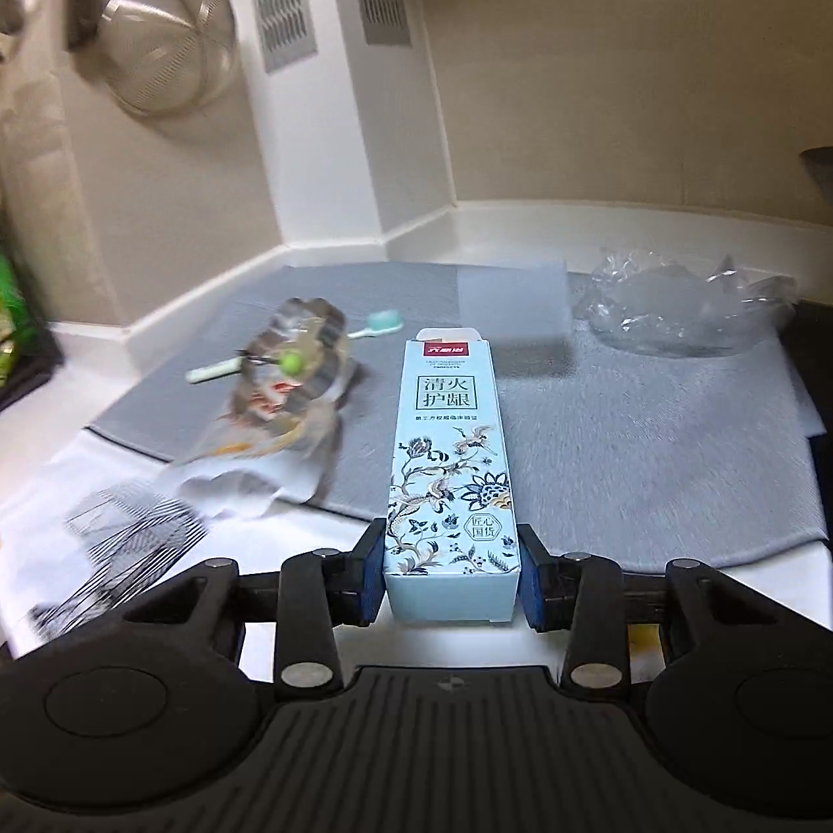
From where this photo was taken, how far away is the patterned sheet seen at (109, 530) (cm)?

22.1

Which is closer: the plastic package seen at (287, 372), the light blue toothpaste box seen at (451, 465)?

light blue toothpaste box

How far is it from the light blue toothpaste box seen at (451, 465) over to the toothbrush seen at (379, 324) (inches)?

9.8

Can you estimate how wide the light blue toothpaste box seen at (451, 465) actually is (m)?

0.036

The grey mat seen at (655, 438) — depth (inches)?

8.9

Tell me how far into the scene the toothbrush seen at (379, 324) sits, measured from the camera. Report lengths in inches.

14.9

